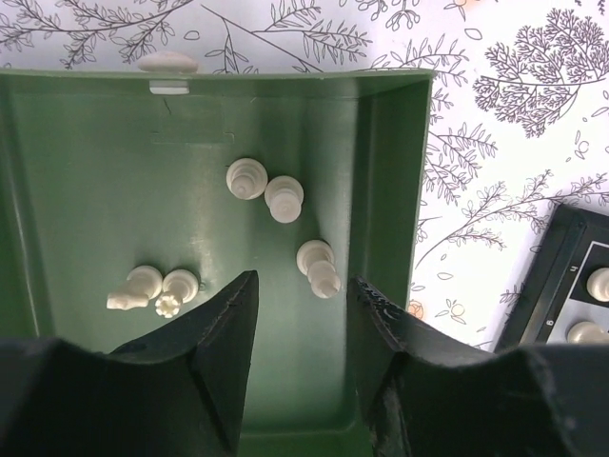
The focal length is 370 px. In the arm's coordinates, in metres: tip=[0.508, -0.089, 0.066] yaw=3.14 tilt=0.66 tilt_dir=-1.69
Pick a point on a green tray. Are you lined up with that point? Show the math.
Green tray: at (112, 167)
Going straight down, the gripper lands at: (294, 251)
Error right in the picture ≈ -0.088 m
Error up in the picture ≈ 0.043 m
Picture right, in the arm's axes = (cos(yaw), sin(yaw)) = (cos(3.14), sin(3.14)) = (-1.000, 0.002)
Picture up, in the arm's axes = (-sin(yaw), cos(yaw)) = (-0.002, -1.000)
Move = error right × picture right + error up × picture up = -0.088 × (-1.000, 0.002) + 0.043 × (-0.002, -1.000) = (0.088, -0.043) m
Target = tip + move = (0.508, -0.089) + (0.088, -0.043) = (0.596, -0.132) m
Distance to move = √(0.088² + (-0.043)²) = 0.098 m
Lined up (within 0.02 m)? 0.098 ≥ 0.02, so no
